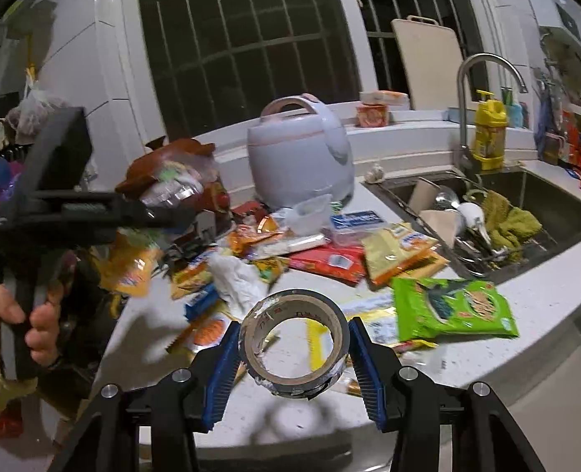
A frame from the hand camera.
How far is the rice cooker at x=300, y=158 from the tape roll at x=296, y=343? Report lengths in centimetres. About 30.0 cm.
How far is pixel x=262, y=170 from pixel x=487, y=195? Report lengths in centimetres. About 50.5 cm.
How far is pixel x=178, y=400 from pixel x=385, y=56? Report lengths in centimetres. About 106.7 cm.
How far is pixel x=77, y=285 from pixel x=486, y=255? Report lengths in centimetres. About 102.2 cm.
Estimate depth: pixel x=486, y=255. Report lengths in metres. Pixel x=486, y=255 sits about 0.380 m away.
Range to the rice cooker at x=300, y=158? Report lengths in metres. Maybe 0.423 m.
